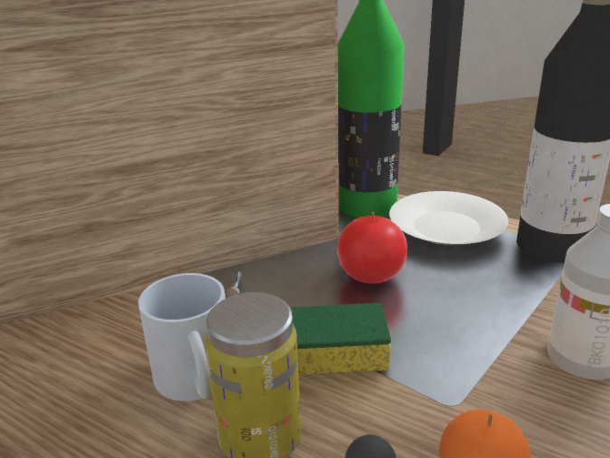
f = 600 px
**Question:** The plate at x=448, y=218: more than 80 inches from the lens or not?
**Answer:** no

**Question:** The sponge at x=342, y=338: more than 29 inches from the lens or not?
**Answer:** no

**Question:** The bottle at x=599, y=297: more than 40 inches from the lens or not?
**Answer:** no

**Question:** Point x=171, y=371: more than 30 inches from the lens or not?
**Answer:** no

